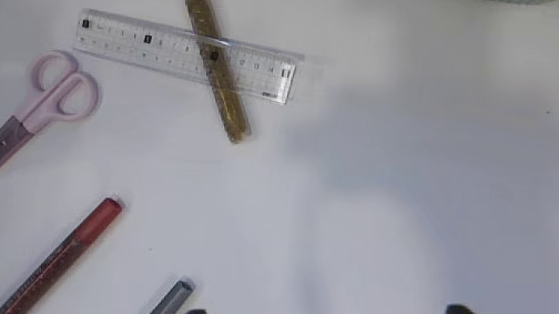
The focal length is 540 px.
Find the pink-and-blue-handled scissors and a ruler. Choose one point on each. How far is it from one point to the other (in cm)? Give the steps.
Pink-and-blue-handled scissors: pixel (43, 107), depth: about 36.8 cm
Ruler: pixel (263, 71), depth: about 34.6 cm
Offset across the image: about 15.1 cm
Depth offset = 36.8 - 34.6 = 2.2 cm
Straight-line distance = sqrt(offset across the image^2 + depth offset^2) = sqrt(15.1^2 + 2.2^2) = 15.3 cm
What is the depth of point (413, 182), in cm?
33.7
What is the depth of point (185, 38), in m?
0.36
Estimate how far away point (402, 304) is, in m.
0.33
